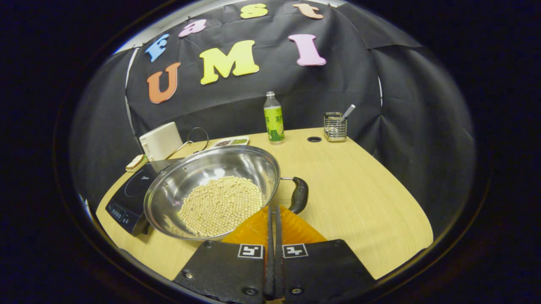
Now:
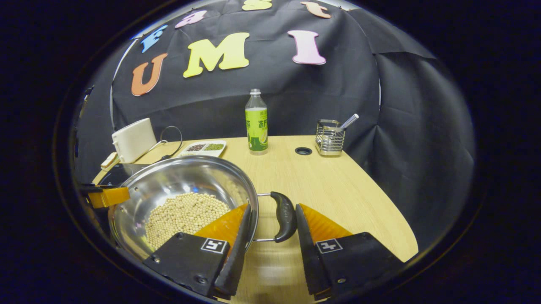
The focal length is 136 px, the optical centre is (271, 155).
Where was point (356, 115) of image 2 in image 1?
[352, 106]
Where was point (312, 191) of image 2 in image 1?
[323, 166]
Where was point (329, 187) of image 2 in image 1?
[336, 163]
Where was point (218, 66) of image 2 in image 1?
[232, 72]
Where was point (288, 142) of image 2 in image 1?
[301, 133]
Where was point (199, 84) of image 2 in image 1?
[216, 89]
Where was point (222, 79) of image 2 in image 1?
[237, 84]
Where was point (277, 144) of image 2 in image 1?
[292, 135]
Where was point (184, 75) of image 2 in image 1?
[202, 82]
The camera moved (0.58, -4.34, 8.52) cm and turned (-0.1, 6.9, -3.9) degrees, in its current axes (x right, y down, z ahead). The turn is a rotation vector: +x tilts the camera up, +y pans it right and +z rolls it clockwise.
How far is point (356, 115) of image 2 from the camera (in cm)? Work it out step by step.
Same point in image 1: (352, 106)
Lens distortion: too large to triangulate
Depth ~ 28.5 cm
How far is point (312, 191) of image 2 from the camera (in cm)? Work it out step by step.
Same point in image 1: (323, 166)
Lens distortion: too large to triangulate
Depth ~ 25.5 cm
